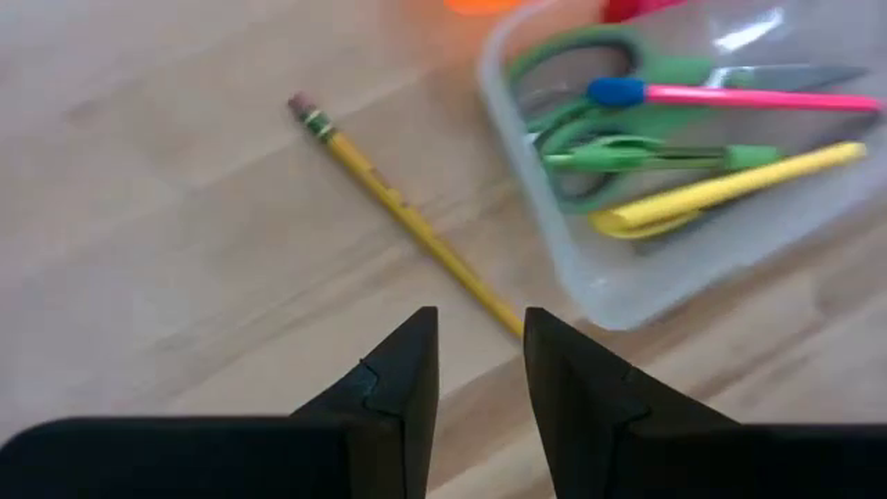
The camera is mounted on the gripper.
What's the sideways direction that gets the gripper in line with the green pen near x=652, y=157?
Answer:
Right.
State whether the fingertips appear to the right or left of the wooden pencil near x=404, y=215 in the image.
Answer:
Right.
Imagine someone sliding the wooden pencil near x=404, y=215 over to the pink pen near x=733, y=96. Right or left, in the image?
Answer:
Right.
